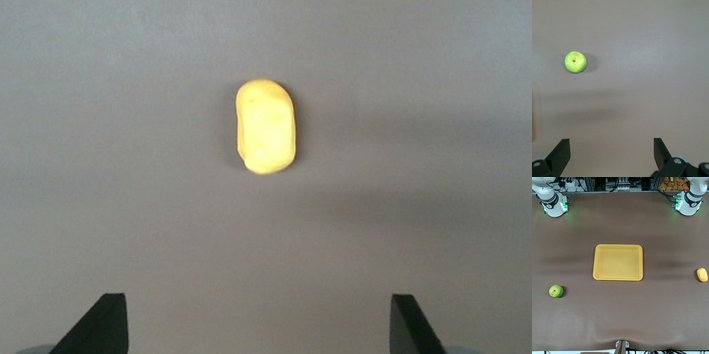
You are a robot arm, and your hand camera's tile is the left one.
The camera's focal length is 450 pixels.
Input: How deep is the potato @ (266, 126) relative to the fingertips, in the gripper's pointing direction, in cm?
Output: approximately 23.7 cm
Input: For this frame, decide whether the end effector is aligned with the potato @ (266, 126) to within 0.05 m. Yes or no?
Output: no
